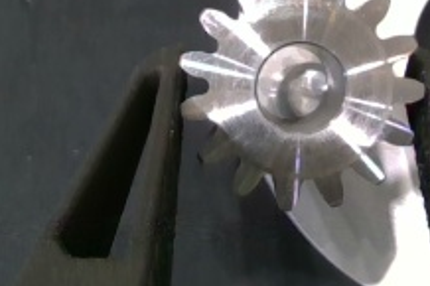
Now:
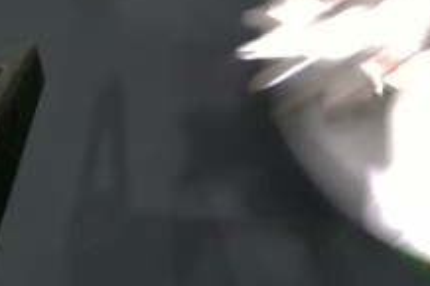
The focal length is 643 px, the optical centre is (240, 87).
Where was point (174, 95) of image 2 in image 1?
hidden
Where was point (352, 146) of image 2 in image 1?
hidden
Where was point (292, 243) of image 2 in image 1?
out of view
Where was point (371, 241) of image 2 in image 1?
out of view
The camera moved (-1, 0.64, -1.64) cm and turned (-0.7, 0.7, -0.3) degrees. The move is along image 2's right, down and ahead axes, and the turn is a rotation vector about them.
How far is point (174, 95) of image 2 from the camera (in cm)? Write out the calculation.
Same point in image 1: hidden, so can't triangulate
Estimated depth: about 18.6 cm
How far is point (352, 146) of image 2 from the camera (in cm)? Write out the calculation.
Same point in image 1: hidden, so can't triangulate
Estimated depth: about 18.0 cm
